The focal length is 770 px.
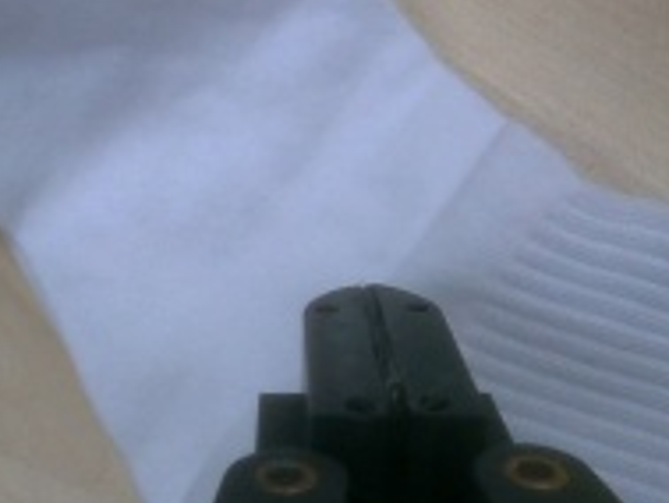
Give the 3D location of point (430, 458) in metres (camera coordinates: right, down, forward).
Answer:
(0.009, 0.019, 0.070)

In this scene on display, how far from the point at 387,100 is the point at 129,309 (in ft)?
0.196

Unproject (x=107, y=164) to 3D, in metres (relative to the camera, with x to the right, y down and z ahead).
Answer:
(-0.044, -0.017, 0.147)

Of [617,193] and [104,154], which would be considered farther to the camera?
[104,154]

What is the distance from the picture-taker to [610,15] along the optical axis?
132 mm

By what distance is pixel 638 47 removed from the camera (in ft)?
0.425

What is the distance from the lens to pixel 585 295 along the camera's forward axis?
0.123 metres

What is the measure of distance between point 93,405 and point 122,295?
0.83 inches

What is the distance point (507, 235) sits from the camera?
127 millimetres

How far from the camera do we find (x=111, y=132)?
0.486 feet

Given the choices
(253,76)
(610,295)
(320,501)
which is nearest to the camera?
(320,501)

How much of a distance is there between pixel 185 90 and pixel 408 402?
0.094 m

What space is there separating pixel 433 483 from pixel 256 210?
7.7cm

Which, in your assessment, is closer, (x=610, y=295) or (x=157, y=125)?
(x=610, y=295)

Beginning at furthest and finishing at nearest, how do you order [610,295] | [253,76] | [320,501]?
1. [253,76]
2. [610,295]
3. [320,501]

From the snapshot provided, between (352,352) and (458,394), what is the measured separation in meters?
0.013

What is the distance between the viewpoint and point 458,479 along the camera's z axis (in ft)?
0.231

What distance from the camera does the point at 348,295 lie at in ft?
0.300

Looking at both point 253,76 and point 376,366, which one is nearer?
point 376,366

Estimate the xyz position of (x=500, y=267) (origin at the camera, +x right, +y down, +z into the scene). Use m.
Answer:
(0.027, 0.003, 0.127)

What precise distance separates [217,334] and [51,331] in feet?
0.119

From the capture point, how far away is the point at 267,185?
13.9 cm

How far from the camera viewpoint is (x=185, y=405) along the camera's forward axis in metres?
0.134
